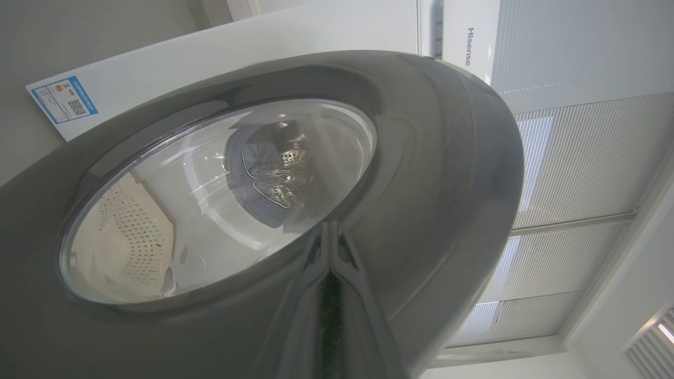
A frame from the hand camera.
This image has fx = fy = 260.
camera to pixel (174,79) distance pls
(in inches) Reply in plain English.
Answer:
Measured from the camera, pixel (174,79) is 16.0 in away.
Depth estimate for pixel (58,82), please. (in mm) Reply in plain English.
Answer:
From the lens, pixel (58,82) is about 415 mm away.
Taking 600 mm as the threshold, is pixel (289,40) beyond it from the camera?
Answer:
no
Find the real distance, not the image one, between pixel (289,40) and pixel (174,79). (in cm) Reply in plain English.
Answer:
As the crow flies, pixel (289,40) to pixel (174,79) is 20.1 cm.
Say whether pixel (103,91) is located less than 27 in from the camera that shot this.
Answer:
yes
